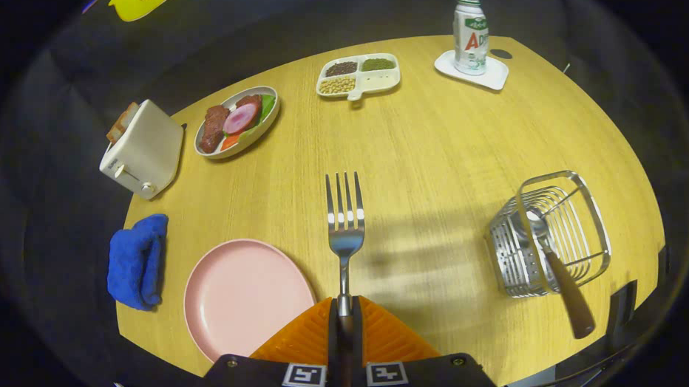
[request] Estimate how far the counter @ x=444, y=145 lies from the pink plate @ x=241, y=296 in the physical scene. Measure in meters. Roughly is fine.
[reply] 0.35 m.
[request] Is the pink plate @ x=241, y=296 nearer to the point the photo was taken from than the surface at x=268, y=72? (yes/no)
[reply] Yes.
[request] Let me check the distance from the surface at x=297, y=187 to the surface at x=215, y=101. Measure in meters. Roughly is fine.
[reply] 0.49 m.
